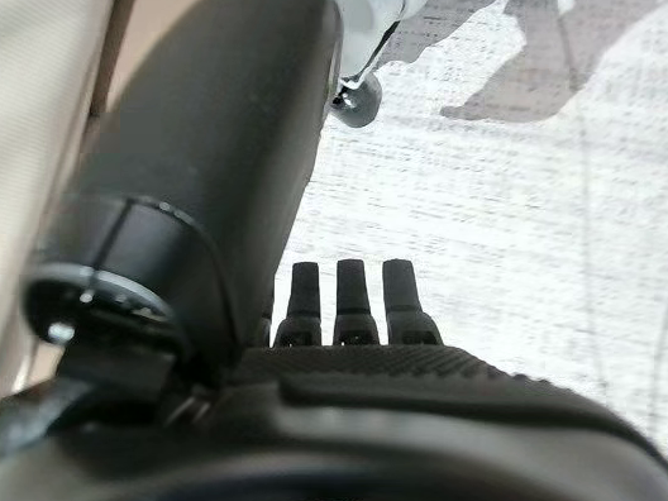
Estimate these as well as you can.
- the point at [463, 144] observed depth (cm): 56.3
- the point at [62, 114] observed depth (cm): 34.2
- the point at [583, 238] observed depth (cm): 55.2
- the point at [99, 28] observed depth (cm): 34.9
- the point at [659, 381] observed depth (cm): 55.4
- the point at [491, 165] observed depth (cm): 56.0
